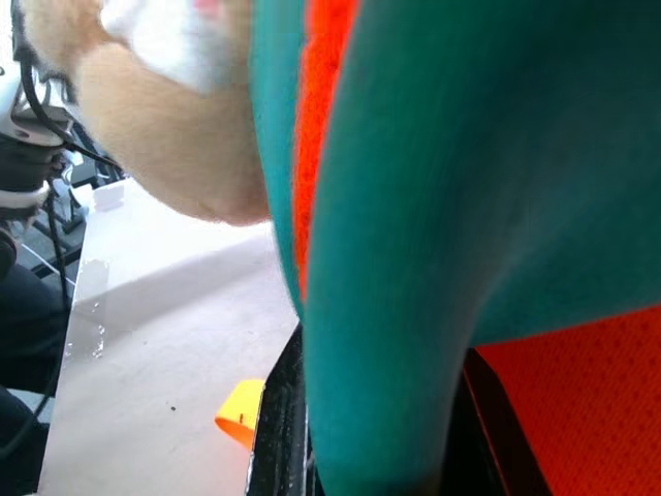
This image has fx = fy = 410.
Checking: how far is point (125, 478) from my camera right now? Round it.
23 cm

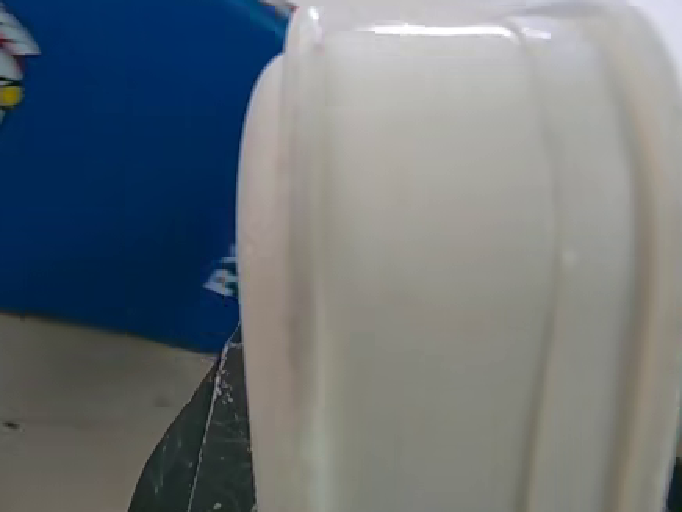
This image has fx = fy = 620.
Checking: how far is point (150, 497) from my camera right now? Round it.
6 cm

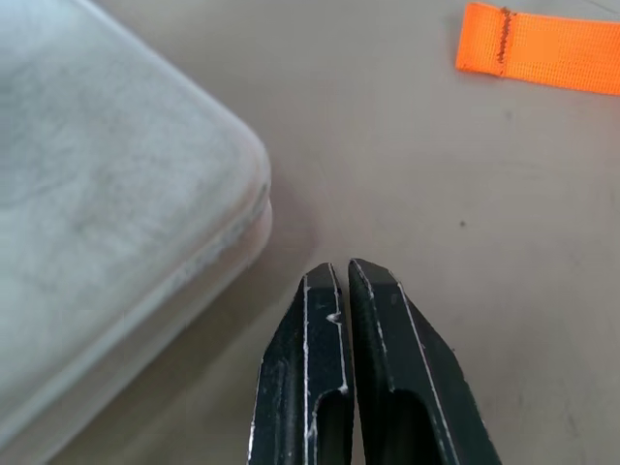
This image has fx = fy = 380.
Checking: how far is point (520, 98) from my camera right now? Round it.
13 cm

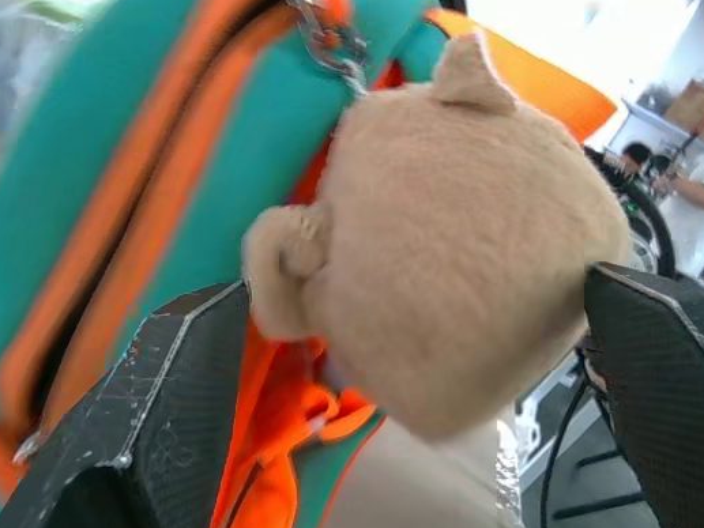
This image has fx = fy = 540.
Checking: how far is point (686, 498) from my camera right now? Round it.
7 cm

